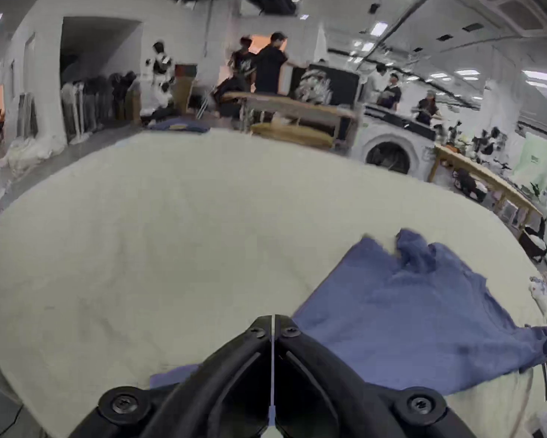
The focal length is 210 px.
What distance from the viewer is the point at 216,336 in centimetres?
22.5

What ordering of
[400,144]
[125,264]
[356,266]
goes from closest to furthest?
[125,264]
[356,266]
[400,144]

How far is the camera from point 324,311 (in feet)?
0.91

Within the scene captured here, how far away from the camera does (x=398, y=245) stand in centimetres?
40.6

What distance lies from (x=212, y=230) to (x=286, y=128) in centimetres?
179.9

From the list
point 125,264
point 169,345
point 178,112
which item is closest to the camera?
point 169,345

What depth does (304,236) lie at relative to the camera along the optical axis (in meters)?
0.41

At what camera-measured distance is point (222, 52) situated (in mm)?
4528

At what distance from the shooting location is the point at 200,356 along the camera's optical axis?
20.1cm

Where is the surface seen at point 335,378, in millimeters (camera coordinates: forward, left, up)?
(68, -25, -65)

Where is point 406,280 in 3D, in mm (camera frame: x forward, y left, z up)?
(341, -251, -115)

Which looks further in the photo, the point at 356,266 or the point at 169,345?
the point at 356,266

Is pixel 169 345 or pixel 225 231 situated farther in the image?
pixel 225 231

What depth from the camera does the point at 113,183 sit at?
0.43 metres

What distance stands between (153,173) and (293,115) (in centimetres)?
131.3

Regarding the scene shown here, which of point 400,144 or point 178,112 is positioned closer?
point 400,144

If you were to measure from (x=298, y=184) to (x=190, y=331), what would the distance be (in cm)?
47.0

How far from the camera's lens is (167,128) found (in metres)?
0.82

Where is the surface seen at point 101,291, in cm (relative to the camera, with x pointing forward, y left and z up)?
(22.4, 24.3, -10.1)

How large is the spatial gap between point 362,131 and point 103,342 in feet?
5.20

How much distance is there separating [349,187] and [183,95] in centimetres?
496.3

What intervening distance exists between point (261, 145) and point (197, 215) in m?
0.56

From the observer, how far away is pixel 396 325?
0.27m
